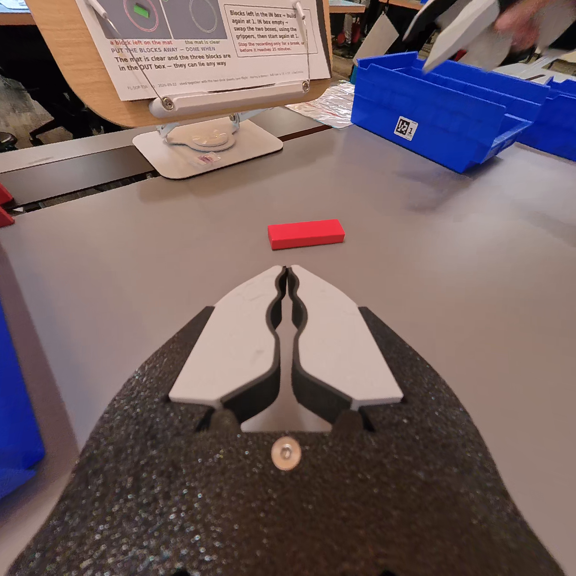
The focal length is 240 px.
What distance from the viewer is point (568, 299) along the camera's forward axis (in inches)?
10.81

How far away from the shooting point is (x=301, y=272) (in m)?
0.117

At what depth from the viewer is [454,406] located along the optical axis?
2.41 inches

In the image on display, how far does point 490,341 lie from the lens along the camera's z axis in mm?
235

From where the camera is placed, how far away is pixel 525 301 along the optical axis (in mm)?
269

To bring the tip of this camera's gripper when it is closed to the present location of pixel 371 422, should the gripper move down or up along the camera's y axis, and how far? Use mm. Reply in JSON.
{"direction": "down", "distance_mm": 43}

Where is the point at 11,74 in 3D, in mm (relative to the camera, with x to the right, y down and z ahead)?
(-1200, -929, 1050)

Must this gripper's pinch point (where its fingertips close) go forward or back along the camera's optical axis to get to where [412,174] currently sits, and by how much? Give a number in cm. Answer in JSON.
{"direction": "forward", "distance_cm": 27.8}

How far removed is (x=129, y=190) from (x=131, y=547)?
40.1 centimetres

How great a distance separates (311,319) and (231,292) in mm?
37

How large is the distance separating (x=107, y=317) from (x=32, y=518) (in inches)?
5.32

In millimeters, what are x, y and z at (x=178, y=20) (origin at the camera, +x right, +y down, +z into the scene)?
(-115, -280, 253)

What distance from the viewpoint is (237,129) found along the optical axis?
1.511ft

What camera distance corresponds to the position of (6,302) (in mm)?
223

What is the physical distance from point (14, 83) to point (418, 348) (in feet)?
13.427

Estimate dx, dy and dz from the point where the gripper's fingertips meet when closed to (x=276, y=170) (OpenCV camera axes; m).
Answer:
(-0.019, -0.181, 0.253)

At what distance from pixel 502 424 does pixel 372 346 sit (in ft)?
0.665

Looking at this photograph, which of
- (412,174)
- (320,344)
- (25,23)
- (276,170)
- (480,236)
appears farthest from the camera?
(25,23)

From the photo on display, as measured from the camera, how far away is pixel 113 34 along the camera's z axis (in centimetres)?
23.1

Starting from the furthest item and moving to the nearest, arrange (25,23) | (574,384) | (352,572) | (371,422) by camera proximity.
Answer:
(25,23)
(574,384)
(371,422)
(352,572)

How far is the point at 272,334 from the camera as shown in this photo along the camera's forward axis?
0.083 m

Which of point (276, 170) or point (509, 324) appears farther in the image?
point (276, 170)

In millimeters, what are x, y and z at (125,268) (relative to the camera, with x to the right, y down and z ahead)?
(-172, -21, 256)

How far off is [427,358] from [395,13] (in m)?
3.802

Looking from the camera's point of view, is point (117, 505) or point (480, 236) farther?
point (480, 236)

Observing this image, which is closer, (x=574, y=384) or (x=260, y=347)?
(x=260, y=347)

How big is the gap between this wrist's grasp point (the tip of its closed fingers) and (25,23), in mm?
1554
